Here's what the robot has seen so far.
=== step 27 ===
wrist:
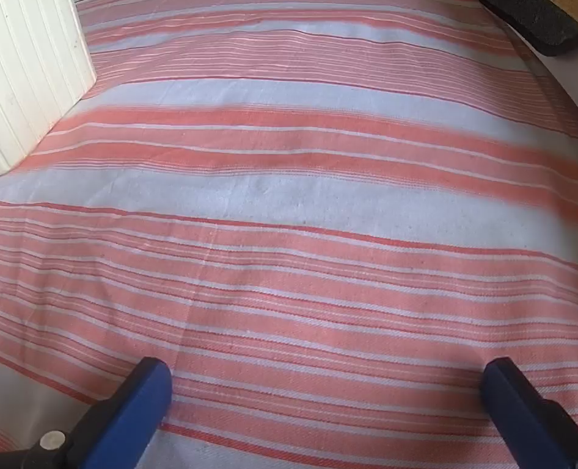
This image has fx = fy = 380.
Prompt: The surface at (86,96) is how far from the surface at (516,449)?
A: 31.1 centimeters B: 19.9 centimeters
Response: A

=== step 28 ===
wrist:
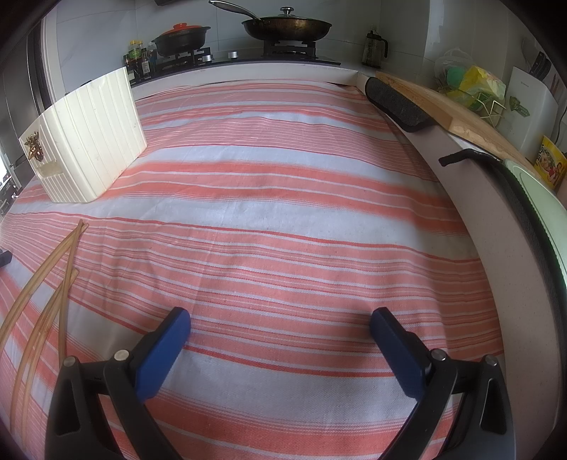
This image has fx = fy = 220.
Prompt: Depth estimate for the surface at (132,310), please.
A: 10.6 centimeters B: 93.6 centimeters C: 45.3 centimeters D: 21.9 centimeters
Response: A

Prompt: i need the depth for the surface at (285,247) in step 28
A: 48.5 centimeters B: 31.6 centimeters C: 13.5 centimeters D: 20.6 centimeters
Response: C

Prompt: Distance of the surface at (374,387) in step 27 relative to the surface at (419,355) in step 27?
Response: 1.8 centimeters

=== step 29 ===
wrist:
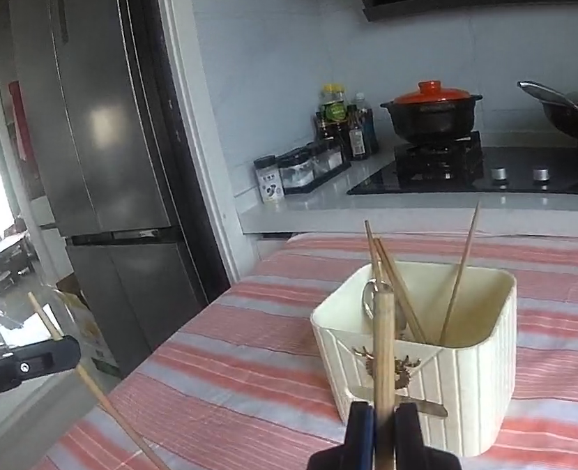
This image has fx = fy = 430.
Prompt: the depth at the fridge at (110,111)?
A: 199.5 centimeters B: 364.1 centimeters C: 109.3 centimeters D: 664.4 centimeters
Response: C

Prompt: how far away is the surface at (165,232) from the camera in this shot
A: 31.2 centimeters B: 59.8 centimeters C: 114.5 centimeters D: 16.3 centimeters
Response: C

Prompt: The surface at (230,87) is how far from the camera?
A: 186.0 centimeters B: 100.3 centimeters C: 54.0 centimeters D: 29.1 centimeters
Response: B

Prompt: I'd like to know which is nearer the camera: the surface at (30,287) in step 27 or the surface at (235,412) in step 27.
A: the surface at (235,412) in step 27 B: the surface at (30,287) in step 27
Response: A

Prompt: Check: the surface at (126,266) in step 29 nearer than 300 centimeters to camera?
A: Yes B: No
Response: A

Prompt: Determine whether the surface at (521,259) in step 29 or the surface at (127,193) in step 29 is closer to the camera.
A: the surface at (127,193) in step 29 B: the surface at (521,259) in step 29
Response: B

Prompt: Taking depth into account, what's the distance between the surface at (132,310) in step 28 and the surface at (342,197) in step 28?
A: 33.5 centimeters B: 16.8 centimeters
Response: B

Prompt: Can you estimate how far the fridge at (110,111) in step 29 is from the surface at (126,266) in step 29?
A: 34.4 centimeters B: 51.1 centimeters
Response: B

